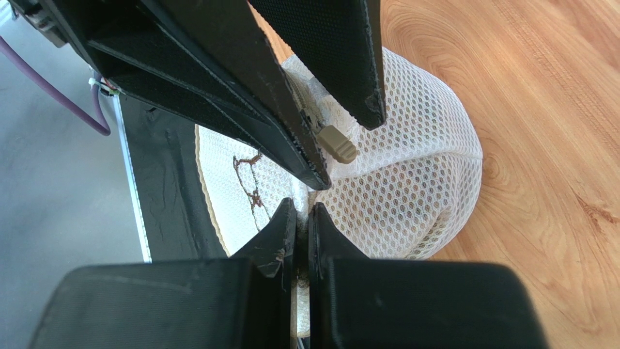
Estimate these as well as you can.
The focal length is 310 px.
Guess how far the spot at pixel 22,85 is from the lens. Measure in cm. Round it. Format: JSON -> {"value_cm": 48}
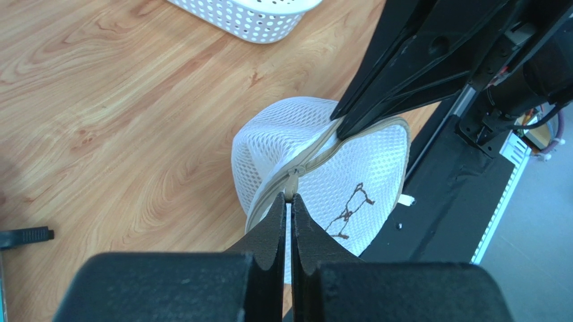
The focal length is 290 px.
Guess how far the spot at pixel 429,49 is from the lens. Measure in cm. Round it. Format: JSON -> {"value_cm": 13}
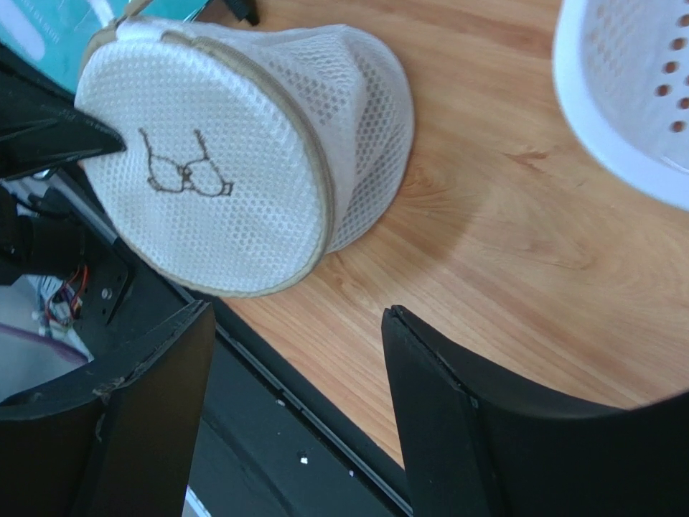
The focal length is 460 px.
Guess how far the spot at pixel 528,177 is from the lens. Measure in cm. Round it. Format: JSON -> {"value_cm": 28}
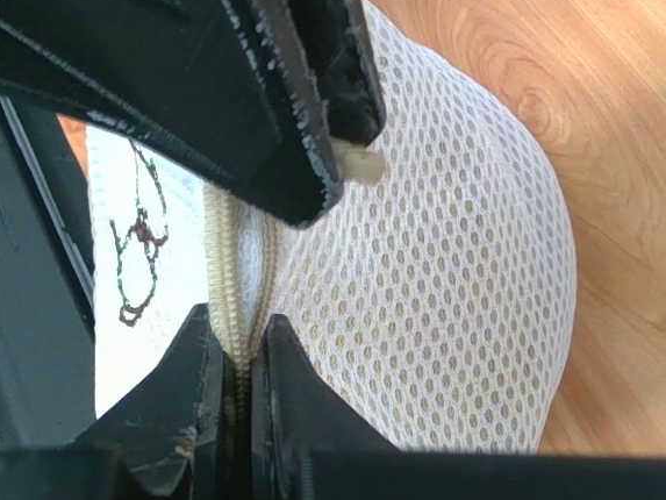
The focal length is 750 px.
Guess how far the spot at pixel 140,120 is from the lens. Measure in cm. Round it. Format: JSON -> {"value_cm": 10}
